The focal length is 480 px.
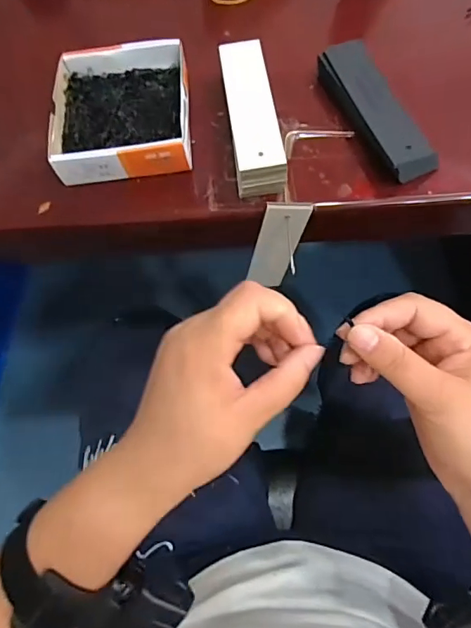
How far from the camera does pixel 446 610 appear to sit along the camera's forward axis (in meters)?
0.272

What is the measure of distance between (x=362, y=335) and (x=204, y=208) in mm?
150

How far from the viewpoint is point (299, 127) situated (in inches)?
14.14

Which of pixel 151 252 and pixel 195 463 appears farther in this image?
pixel 151 252

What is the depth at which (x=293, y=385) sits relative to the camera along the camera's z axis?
25.5 cm

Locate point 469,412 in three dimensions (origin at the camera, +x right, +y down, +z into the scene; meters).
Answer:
(0.119, 0.049, 0.245)

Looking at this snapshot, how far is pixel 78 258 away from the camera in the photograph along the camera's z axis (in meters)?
1.286

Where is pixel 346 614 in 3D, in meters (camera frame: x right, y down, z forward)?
(0.071, 0.191, 0.322)

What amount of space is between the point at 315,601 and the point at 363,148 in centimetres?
31.8

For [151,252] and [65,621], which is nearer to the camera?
[65,621]

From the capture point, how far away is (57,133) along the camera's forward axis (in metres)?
0.348

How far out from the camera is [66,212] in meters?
0.356

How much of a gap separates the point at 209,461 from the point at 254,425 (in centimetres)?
2.9

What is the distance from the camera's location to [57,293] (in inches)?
49.49

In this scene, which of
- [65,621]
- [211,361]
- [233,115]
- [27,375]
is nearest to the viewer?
[211,361]

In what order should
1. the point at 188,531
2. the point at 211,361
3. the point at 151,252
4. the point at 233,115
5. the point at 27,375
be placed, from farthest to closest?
the point at 151,252, the point at 27,375, the point at 188,531, the point at 233,115, the point at 211,361

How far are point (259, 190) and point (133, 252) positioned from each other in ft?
2.824

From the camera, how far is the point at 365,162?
1.126ft

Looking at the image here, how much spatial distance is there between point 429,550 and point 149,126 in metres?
0.447

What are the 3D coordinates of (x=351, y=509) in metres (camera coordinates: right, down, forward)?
(0.121, 0.201, 0.512)

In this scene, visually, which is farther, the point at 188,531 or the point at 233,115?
the point at 188,531

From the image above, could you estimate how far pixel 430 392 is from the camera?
247 mm

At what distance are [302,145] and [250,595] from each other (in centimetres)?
31.9
